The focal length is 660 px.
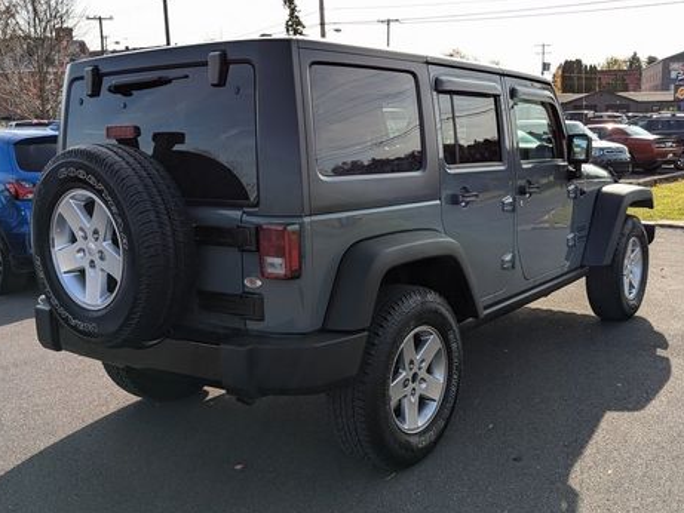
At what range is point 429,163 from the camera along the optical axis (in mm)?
3492

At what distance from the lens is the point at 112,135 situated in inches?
131

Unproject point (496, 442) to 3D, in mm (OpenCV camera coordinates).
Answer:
(838, 1010, 3540)

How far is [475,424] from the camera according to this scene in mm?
3775

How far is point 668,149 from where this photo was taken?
1855 cm

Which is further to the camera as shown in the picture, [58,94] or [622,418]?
[58,94]

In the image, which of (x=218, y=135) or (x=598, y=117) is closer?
(x=218, y=135)

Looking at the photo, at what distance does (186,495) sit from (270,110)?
1.83 m

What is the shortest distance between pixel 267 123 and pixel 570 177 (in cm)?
290

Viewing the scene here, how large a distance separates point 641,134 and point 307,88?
18434mm

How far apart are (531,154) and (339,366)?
7.80ft

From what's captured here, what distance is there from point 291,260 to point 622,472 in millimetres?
1925

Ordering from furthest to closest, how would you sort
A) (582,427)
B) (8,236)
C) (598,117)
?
(598,117)
(8,236)
(582,427)

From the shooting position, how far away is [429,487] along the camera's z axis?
123 inches

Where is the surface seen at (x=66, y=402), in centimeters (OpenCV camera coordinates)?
(-173, 92, 430)

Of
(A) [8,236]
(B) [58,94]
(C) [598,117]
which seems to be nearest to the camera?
(A) [8,236]

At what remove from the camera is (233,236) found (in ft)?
9.56

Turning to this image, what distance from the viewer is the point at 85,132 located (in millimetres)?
3608

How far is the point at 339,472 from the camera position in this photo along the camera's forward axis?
10.9 feet

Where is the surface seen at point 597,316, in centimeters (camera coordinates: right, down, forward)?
(226, 53, 571)

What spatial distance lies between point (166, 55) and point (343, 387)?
1.76 meters

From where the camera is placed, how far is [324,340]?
9.35 ft
